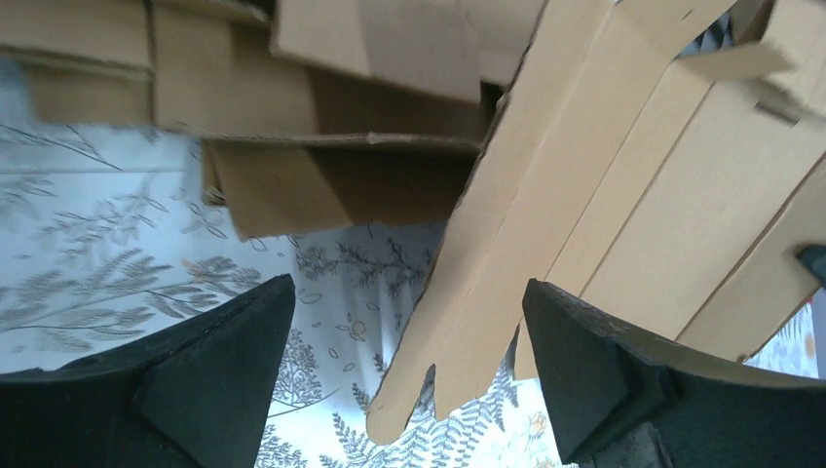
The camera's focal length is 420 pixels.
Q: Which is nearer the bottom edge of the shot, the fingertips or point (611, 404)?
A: Point (611, 404).
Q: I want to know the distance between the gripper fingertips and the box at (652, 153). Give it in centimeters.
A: 16.8 centimeters.
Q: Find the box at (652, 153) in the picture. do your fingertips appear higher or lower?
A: Lower.
